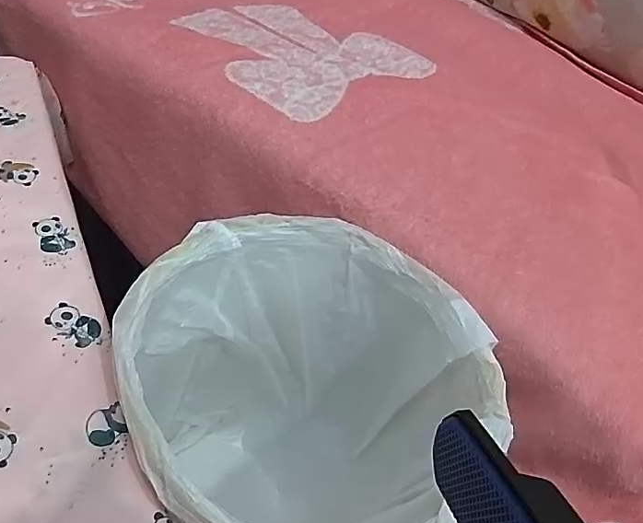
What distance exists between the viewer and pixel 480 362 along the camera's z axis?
0.371m

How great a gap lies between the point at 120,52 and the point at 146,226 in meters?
0.179

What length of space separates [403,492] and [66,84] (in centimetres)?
52.6

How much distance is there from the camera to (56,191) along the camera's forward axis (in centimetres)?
38.9

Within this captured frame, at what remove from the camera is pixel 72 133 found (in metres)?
0.598

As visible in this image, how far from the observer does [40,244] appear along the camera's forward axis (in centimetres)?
34.8

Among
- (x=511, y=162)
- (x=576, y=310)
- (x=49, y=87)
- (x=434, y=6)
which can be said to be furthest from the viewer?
(x=434, y=6)

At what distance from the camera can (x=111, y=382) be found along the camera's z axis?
0.295 meters

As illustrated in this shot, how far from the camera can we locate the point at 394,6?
30.17 inches

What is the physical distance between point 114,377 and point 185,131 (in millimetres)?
267

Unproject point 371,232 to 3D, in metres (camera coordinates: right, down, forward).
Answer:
(0.037, -0.021, 0.421)

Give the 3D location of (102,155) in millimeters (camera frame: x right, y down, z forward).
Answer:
(-231, -116, 574)

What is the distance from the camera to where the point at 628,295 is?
1.438ft

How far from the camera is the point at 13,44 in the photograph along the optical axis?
61.7 centimetres

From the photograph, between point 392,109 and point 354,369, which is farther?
point 392,109

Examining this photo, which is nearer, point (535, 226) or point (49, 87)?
point (535, 226)

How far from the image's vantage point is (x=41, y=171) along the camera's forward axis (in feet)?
1.304

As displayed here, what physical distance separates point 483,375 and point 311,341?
157 mm

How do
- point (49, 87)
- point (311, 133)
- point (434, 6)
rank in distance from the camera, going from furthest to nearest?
point (434, 6), point (49, 87), point (311, 133)

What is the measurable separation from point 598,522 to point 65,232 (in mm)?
445

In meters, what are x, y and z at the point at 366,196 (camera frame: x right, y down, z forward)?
(0.034, -0.048, 0.426)

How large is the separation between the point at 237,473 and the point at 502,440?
0.282 meters

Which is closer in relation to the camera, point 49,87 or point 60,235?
point 60,235
